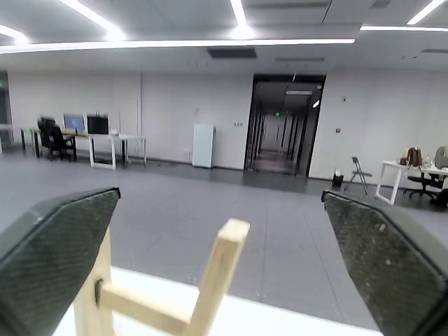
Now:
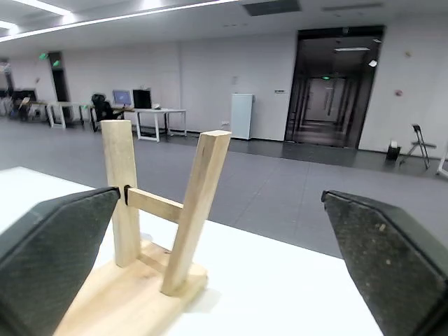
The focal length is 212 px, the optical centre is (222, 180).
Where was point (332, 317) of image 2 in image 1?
out of view
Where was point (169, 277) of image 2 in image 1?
out of view
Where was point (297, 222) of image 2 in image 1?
[265, 254]
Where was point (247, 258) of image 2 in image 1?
out of view
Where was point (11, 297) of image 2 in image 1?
on the gripper
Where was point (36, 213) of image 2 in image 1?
on the gripper
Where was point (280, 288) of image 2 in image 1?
out of view
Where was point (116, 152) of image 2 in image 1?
hidden
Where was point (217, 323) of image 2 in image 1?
out of view
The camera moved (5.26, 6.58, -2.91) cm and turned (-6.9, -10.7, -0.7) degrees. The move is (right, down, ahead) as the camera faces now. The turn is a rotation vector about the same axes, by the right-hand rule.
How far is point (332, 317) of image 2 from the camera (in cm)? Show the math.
In image 1: out of view, so can't triangulate
Estimated depth ≈ 28.4 cm
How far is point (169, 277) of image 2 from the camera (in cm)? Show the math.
In image 1: out of view, so can't triangulate
Estimated depth ≈ 26.9 cm
